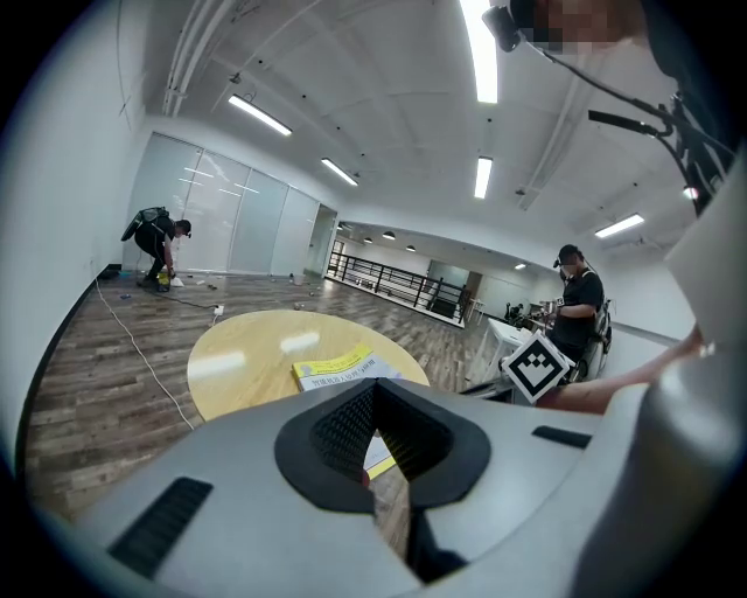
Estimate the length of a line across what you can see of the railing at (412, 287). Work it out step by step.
Actual size ≈ 466.9 cm
Endpoints: (329, 260), (467, 305)
Size in pixels = √((467 − 329)² + (305 − 260)²) = 145 px
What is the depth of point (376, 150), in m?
3.654
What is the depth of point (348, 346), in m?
0.518
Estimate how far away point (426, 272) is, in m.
5.638
